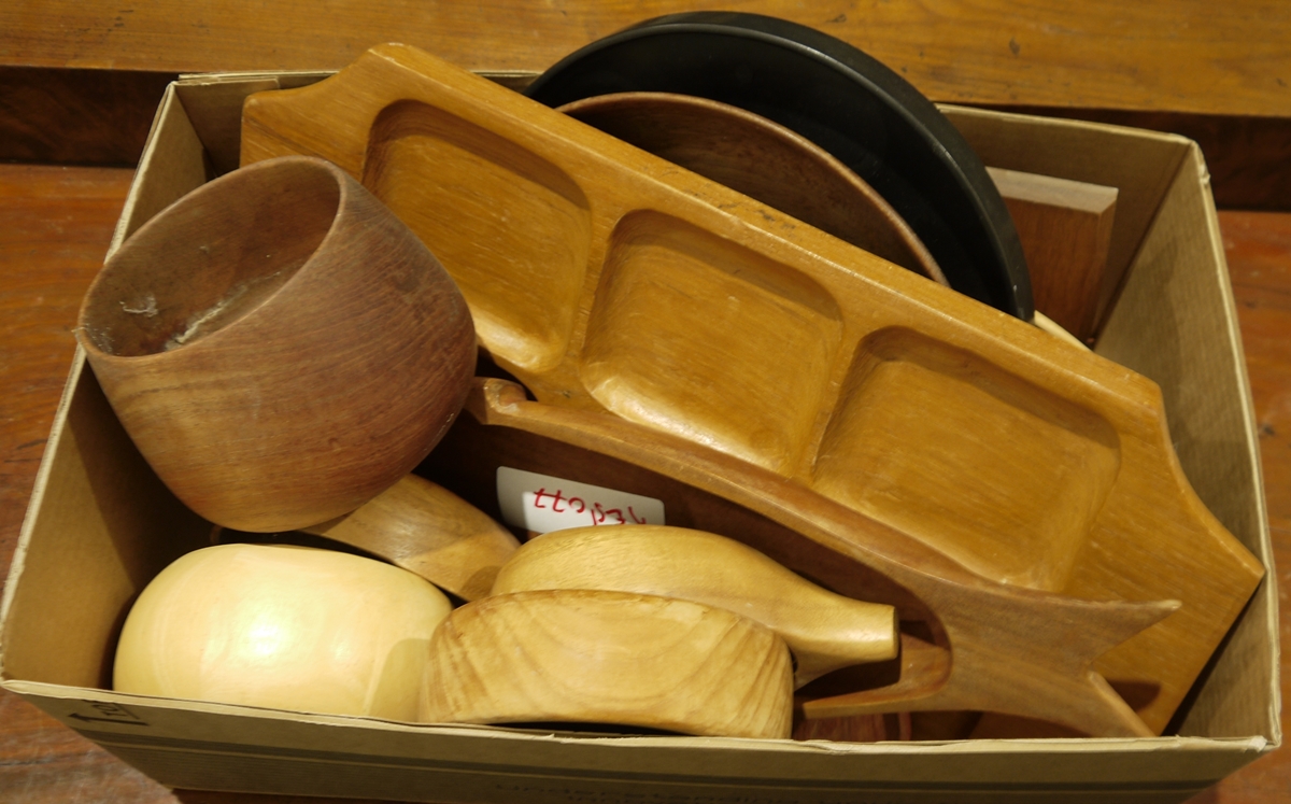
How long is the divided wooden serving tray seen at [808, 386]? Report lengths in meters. 0.410 meters
